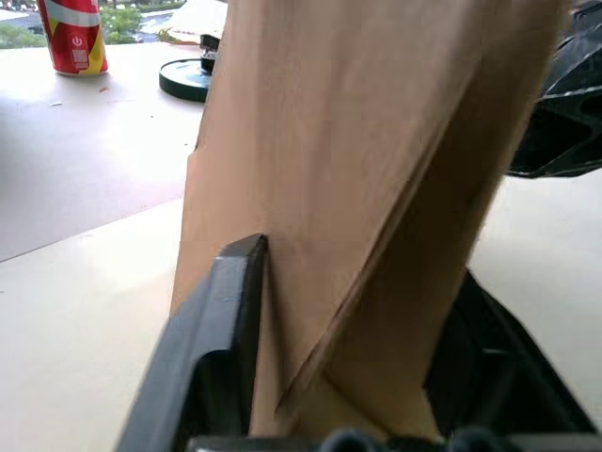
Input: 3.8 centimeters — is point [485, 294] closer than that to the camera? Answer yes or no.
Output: no
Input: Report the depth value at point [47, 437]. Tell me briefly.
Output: Approximately 11.8 centimeters.
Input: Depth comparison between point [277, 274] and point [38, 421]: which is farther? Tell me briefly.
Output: Point [38, 421] sits farther back.
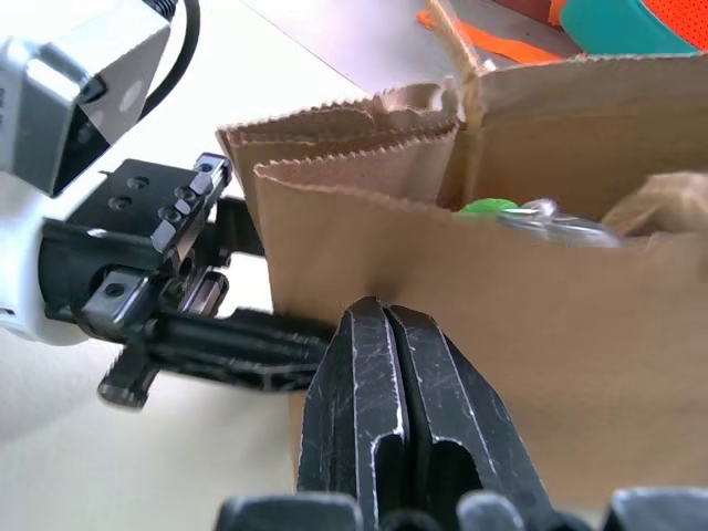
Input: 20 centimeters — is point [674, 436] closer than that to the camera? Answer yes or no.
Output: yes
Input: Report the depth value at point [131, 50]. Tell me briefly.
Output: Approximately 9.8 centimeters.
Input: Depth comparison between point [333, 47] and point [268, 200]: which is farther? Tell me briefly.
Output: Point [333, 47] sits farther back.
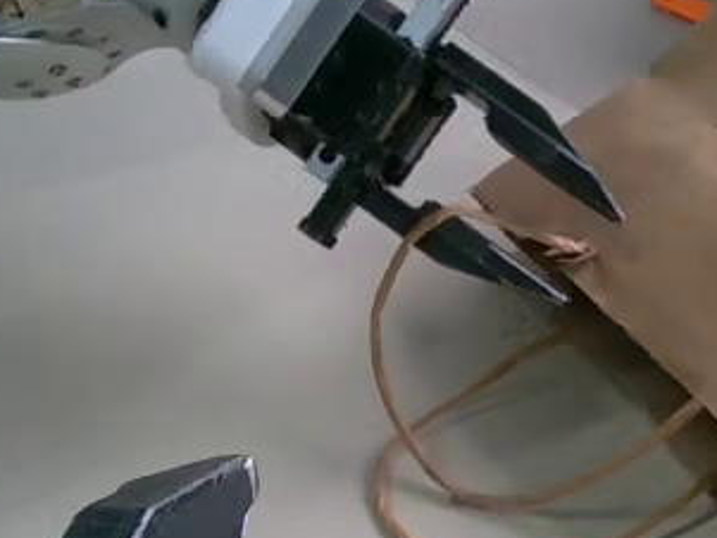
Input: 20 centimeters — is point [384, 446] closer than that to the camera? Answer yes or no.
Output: no
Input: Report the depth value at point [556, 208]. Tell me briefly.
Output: Approximately 33.7 centimeters.
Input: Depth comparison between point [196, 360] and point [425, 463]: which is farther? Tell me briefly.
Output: Point [196, 360] sits farther back.
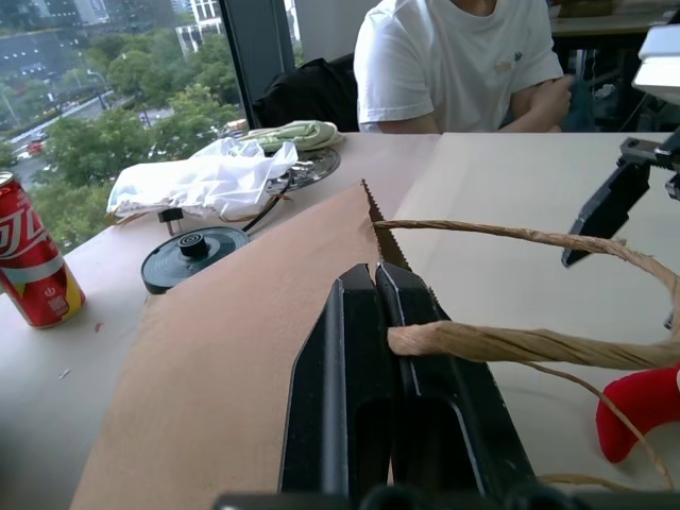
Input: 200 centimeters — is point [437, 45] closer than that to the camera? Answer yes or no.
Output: yes
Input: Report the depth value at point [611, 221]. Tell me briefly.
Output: Approximately 25.3 centimeters.
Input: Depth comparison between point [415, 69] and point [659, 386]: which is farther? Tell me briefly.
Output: Point [415, 69] sits farther back.
